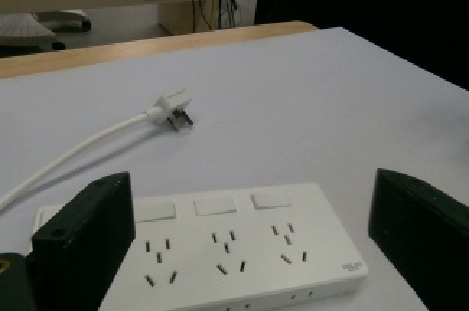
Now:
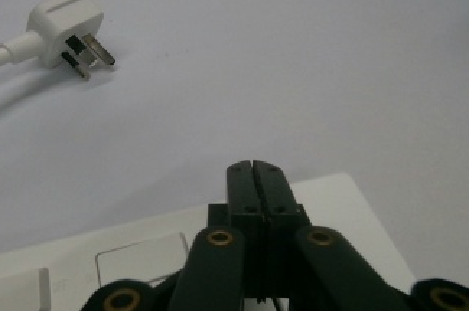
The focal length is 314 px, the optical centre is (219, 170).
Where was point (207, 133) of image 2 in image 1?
[243, 163]
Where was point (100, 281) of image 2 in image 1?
[196, 210]
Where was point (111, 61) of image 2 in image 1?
[191, 123]
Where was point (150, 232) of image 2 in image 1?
[217, 195]
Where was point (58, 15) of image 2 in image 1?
[172, 99]
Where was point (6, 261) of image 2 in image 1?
[156, 199]
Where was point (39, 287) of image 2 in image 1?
[171, 208]
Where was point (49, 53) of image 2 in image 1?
[163, 117]
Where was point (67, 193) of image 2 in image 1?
[170, 184]
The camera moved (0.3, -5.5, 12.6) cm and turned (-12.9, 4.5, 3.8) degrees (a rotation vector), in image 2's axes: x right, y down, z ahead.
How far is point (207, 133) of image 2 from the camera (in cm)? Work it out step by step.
In image 1: (243, 163)
Lens distortion: small
Without the rotation = (243, 163) rotated by (12.9, -4.5, -3.8) degrees = (216, 90)
Shift in y = 90 - 133 = -43 px
Pixels from centre = 90 - 170 = -80 px
Depth = (focal length * move down - pixels from centre * move ahead) / shift = (314 * (-5.5) - (-80) * 12.6) / (-43) = (-1727 - (-1008)) / (-43) = -719 / (-43) = 16.7 cm
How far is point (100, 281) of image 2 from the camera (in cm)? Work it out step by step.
In image 1: (196, 210)
Lens distortion: small
Without the rotation = (196, 210) rotated by (12.9, -4.5, -3.8) degrees = (171, 141)
Shift in y = 141 - 281 = -140 px
Pixels from centre = 141 - 170 = -29 px
Depth = (focal length * move down - pixels from centre * move ahead) / shift = (314 * (-5.5) - (-29) * 12.6) / (-140) = (-1727 - (-365.4)) / (-140) = -1361.6 / (-140) = 9.7 cm
